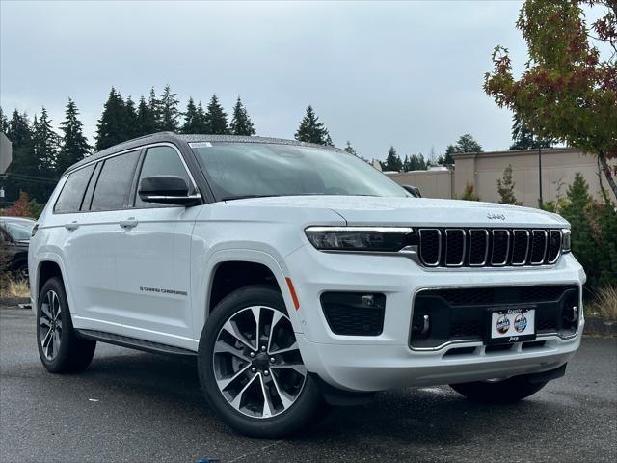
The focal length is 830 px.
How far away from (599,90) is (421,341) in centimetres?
738

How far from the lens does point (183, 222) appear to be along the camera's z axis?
523 centimetres

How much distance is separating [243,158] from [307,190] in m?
0.51

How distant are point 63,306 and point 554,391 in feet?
13.2

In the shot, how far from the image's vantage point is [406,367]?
4109 millimetres

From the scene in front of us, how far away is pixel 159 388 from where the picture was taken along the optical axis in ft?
20.7

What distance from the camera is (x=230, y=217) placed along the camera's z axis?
4.86m

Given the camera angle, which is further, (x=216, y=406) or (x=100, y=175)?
(x=100, y=175)

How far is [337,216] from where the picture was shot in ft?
13.8

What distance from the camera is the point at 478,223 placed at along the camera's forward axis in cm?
439

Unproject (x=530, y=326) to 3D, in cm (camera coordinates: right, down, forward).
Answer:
(121, 52, 450)

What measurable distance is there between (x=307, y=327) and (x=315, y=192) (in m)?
1.47

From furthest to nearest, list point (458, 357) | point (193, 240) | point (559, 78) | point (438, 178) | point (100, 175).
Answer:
1. point (438, 178)
2. point (559, 78)
3. point (100, 175)
4. point (193, 240)
5. point (458, 357)

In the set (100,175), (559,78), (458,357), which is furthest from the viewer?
(559,78)

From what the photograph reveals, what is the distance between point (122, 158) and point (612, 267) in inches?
253

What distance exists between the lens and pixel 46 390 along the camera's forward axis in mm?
6332

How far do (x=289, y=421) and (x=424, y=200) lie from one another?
1523mm

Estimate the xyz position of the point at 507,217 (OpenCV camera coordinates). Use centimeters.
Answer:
(111, -8, 460)

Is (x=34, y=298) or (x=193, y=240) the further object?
(x=34, y=298)

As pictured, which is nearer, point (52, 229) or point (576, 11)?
point (52, 229)

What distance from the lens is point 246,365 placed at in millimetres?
4656

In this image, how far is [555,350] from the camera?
4676 mm

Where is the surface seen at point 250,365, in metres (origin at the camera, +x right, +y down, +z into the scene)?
(-0.33, 0.75, 4.62)
